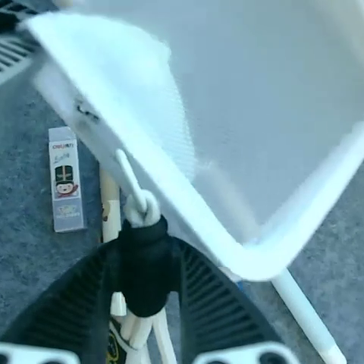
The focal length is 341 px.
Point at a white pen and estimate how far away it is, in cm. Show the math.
Location: (302, 313)
Opposite edges: (300, 326), (318, 315)
Apparent size = √((318 - 300)² + (326 - 315)²) = 21 px
True size ≈ 1.2 cm
Distance from the camera = focal length × true size / apparent size = 341 × 1.2 / 21 = 19.5 cm
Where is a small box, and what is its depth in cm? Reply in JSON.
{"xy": [66, 190], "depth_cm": 19.7}
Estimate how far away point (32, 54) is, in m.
0.127
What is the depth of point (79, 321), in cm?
8.7
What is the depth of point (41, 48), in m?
0.132
